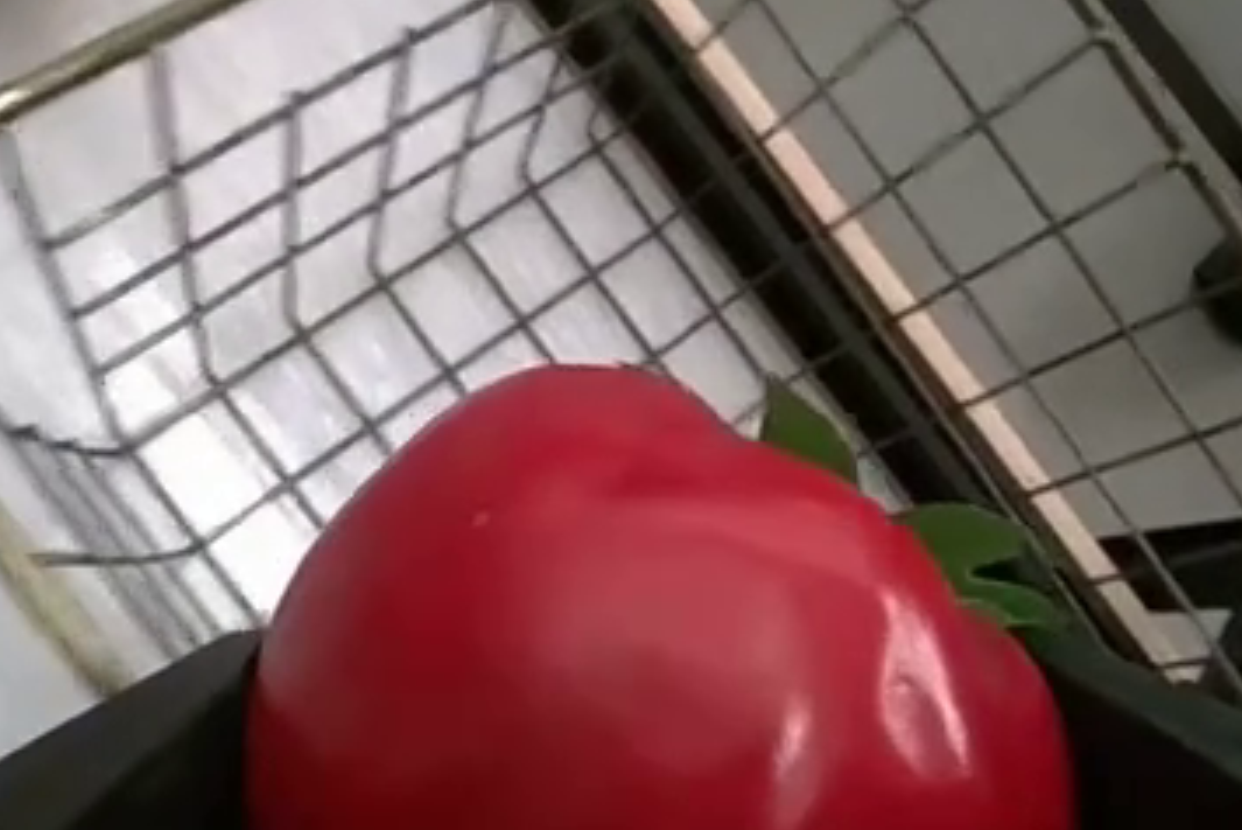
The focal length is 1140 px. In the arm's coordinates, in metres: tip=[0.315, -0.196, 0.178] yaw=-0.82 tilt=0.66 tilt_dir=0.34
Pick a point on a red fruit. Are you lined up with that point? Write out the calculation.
Red fruit: pixel (652, 744)
Where the gripper would land if lowered straight down: (642, 682)
Gap right in the picture ~ -0.010 m
Gap up in the picture ~ -0.006 m
Picture right, in the arm's axes = (cos(yaw), sin(yaw)) = (cos(-0.82), sin(-0.82)) = (0.682, -0.731)
Picture up, in the arm's axes = (-sin(yaw), cos(yaw)) = (0.731, 0.682)
Move = gap right * picture right + gap up * picture up = -0.010 * (0.682, -0.731) + (-0.006) * (0.731, 0.682) = (-0.011, 0.003) m
Target = tip + move = (0.315, -0.196) + (-0.011, 0.003) = (0.304, -0.193) m
Length of the move = sqrt((-0.011)**2 + 0.003**2) = 0.011 m
Lined up (within 0.02 m)? 0.011 < 0.02, so yes
